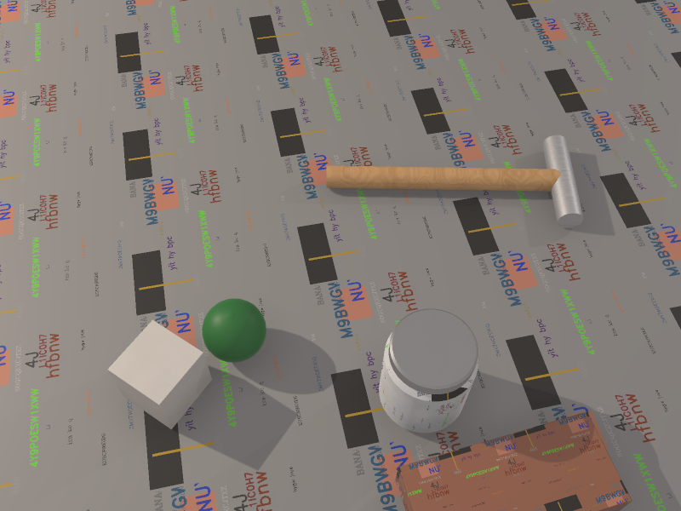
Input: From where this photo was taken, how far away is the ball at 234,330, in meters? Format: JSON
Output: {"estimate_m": 0.654}
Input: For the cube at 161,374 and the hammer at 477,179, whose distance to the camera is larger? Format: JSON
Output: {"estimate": "hammer"}
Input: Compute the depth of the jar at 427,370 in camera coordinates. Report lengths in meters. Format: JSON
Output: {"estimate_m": 0.589}
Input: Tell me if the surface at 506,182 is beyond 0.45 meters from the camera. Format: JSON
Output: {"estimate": true}
